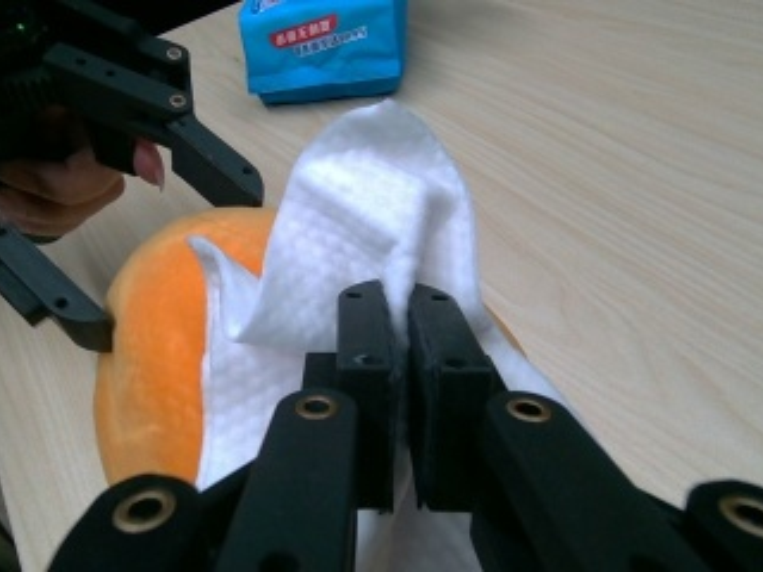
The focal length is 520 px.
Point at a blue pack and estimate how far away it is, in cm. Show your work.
Location: (320, 46)
Edge pixels: (246, 52), (404, 52)
Span in pixels = 404 - 246 = 158 px
Real span: about 10.8 cm
Distance = focal length * real span / span in pixels = 520 * 10.8 / 158 = 35.5 cm
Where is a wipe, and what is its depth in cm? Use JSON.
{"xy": [373, 222], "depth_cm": 12.5}
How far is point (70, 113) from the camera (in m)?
0.186
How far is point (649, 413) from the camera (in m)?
0.201
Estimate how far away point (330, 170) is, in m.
0.137
